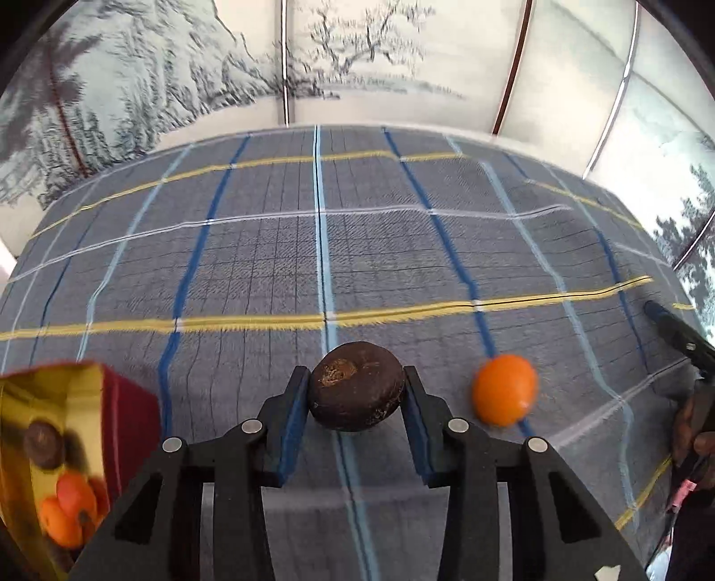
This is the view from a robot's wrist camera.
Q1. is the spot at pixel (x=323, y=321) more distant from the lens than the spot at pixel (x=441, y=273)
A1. No

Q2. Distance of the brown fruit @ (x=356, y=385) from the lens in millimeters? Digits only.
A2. 96

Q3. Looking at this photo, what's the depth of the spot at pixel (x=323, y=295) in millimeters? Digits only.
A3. 178

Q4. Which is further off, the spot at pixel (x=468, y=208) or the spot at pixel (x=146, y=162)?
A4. spot at pixel (x=146, y=162)

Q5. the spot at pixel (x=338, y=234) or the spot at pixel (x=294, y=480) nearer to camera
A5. spot at pixel (x=294, y=480)

